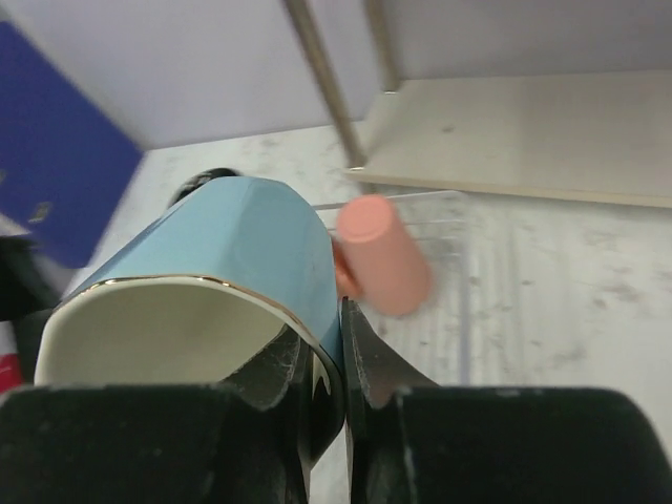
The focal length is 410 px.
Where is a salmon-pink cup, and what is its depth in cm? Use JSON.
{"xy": [389, 265], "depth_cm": 41.1}
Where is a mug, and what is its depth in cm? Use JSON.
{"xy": [234, 265], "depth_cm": 10.2}
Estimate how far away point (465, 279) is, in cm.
49.6
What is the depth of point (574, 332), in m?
0.425
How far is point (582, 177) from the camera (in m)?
0.446
